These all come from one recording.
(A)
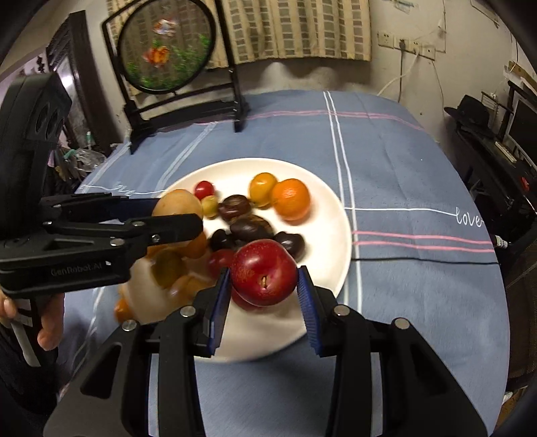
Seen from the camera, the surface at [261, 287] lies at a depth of 10 centimetres.
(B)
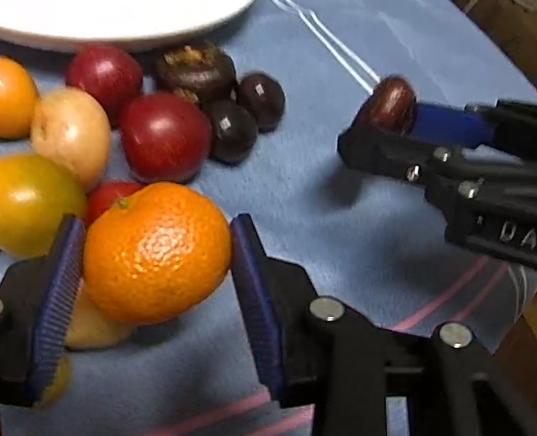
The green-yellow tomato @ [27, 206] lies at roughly 13 centimetres from the camera.
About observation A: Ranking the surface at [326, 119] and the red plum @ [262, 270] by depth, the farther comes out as the surface at [326, 119].
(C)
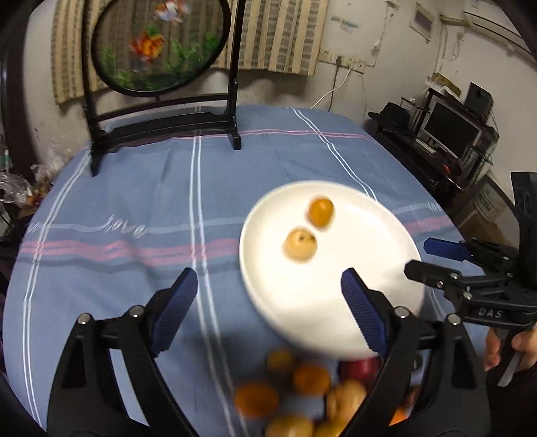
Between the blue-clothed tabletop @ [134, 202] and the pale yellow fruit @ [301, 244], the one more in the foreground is the pale yellow fruit.
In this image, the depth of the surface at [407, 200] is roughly 36 centimetres.
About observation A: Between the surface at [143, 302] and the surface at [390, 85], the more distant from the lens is the surface at [390, 85].
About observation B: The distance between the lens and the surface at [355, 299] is 20 centimetres.
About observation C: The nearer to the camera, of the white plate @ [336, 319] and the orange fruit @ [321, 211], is the white plate.
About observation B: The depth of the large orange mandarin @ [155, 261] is 11 centimetres.
